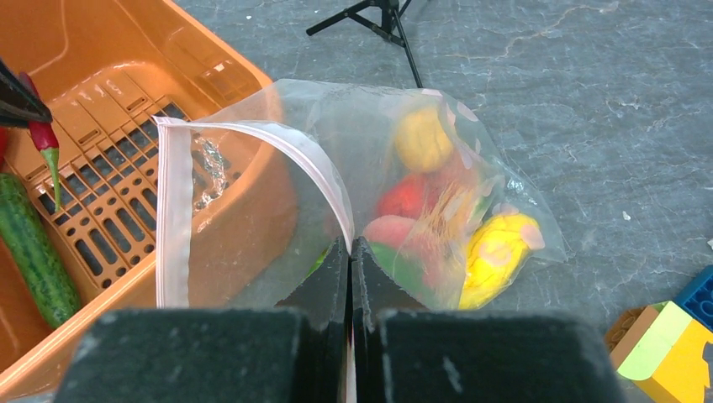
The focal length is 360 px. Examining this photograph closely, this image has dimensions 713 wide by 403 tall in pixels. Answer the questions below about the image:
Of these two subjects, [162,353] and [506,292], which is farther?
[506,292]

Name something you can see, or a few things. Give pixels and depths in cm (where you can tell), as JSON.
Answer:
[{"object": "clear zip-top bag", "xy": [378, 168]}, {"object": "pinkish zipper", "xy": [172, 210], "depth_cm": 17.3}]

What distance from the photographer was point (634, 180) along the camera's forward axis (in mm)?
378

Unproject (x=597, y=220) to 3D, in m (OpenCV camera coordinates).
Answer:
(0.243, 0.018, 0.362)

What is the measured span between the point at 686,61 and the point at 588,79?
125mm

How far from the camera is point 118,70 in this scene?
1.504ft

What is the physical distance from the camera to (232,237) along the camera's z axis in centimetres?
20.7

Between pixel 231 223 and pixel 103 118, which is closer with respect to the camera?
pixel 231 223

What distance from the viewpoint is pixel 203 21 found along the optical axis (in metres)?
0.523

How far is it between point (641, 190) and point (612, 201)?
3.5 centimetres

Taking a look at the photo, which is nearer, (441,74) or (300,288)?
(300,288)

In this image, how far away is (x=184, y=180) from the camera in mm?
175

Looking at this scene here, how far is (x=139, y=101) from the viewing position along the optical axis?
43.4 cm

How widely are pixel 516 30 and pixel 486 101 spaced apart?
133mm

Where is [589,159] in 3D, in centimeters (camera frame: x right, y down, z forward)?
(25.5, -4.7, 39.1)

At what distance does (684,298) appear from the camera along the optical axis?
1.014ft

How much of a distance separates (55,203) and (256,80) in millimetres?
290

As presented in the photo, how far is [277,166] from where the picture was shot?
20.6 cm
